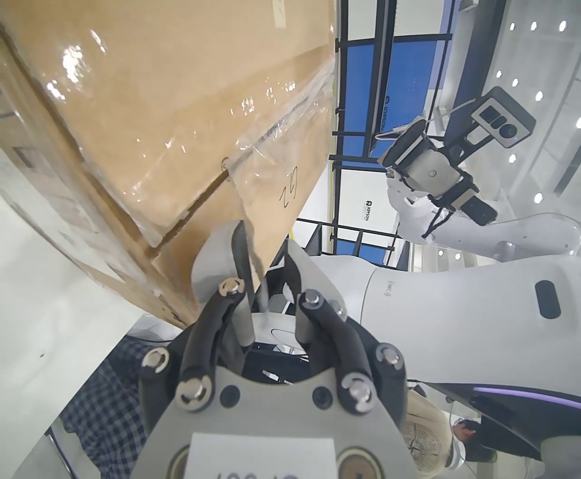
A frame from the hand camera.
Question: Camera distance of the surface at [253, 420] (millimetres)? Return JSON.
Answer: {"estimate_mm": 51}

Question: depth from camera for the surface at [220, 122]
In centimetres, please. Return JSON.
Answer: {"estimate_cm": 10.9}

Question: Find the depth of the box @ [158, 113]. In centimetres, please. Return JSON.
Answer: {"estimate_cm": 7.7}

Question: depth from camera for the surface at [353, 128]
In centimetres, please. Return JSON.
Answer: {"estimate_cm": 280.7}

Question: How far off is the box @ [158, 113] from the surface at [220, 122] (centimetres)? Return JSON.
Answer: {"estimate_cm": 3.7}

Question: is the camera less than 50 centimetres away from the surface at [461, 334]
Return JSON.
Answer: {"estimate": true}

